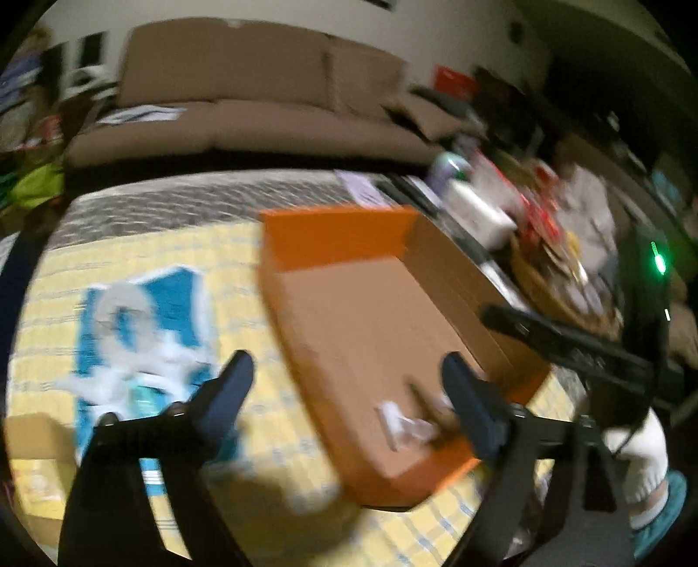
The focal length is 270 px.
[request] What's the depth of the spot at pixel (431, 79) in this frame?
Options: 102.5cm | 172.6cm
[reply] 172.6cm
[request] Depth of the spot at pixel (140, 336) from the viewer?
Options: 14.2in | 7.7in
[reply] 7.7in
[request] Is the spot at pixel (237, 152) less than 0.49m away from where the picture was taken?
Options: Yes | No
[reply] No
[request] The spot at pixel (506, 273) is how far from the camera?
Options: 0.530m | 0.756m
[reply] 0.530m
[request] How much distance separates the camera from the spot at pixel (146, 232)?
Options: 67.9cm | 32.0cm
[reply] 32.0cm
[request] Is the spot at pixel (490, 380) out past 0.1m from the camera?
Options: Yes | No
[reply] Yes
